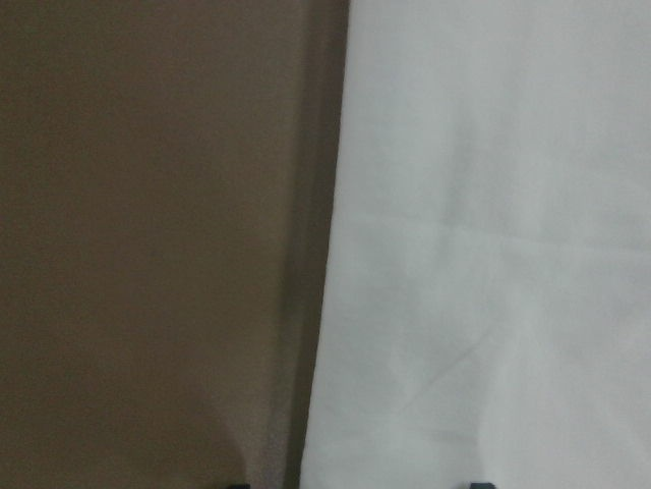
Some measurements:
how far the surface at x=489, y=431 from the surface at x=401, y=142
10.6 centimetres.
Could you estimate how far the surface at x=401, y=142 is from the camera?
15.0 centimetres.
Please tell me the depth of the surface at x=103, y=254 as seen from the camera.
13.2 centimetres.
Tell me the distance between the surface at x=103, y=254 and the surface at x=185, y=467.
6.8 centimetres.
How much depth separates the surface at x=135, y=305 from the surface at x=489, y=431?
3.3 centimetres.
Check: the surface at x=391, y=62 nearer than 11 centimetres to camera?
No.
